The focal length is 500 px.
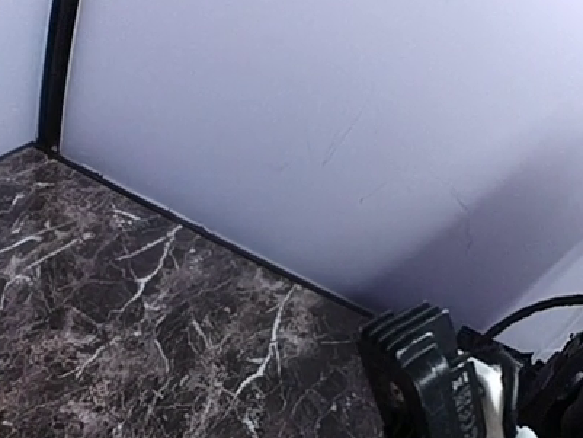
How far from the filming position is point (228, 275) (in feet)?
2.00

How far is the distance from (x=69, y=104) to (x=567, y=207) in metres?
0.76

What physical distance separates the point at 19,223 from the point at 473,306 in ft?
1.98

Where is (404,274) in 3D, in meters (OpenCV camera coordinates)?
(0.153, 0.074, 0.658)

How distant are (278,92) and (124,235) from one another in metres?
0.26

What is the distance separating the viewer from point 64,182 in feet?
2.18

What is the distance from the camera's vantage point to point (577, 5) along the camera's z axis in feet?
1.45

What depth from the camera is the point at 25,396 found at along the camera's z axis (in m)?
0.39

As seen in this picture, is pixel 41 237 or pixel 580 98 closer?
pixel 580 98

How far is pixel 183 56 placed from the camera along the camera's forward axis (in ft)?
2.13

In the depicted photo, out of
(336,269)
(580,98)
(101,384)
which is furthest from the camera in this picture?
(336,269)

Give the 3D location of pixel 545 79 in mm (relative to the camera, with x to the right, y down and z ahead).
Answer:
(277, -161, 491)

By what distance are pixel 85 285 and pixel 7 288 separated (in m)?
0.09

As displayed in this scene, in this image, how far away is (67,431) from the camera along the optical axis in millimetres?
375

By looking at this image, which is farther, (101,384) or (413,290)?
(413,290)

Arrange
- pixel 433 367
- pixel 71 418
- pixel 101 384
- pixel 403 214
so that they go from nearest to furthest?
pixel 433 367
pixel 71 418
pixel 101 384
pixel 403 214

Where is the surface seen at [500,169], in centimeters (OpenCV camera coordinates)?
(24.5, -6.2, 55.3)

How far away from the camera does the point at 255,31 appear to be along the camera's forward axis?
599mm

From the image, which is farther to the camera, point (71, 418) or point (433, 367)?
point (71, 418)

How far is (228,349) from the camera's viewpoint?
51.1 cm

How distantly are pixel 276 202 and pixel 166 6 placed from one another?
0.31 meters

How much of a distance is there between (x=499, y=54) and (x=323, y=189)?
28.1cm

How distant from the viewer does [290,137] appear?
0.64m
